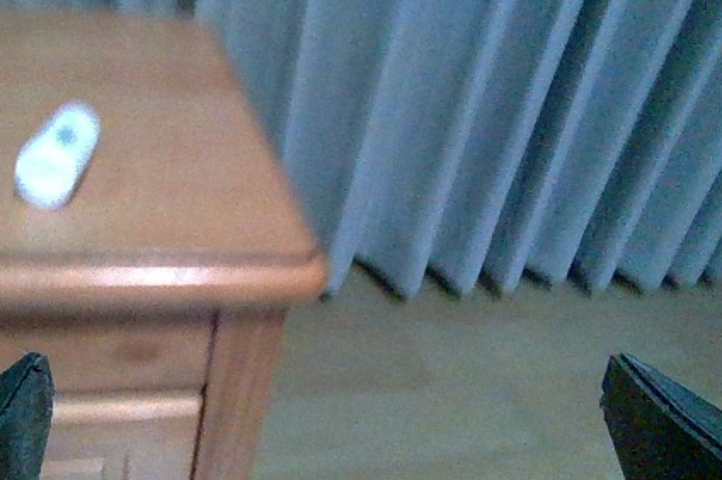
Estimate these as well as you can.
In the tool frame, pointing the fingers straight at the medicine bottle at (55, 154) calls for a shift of 4.4 in to the left and 2.6 in down.
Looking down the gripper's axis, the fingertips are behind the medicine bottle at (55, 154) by 9.0 in.
